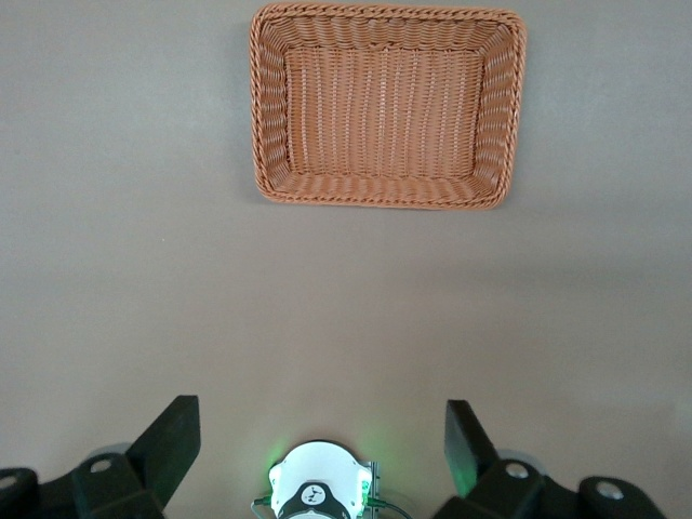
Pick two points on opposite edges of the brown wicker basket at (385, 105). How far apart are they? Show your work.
True size ≈ 34.2 cm
Opposite edges: (252, 101), (518, 110)
Size in the image = √((518 - 252)² + (110 - 101)²) = 266 px
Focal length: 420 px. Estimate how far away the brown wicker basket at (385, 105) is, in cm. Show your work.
Distance from the camera = focal length · true size / size in the image = 420 · 34.2 / 266 = 54.0 cm
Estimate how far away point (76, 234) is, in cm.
66.0
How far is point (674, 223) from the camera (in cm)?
63.1
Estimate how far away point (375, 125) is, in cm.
60.0
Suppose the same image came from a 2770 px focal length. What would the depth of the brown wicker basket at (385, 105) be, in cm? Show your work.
Distance from the camera = focal length · true size / size in the image = 2770 · 34.2 / 266 = 356.1 cm
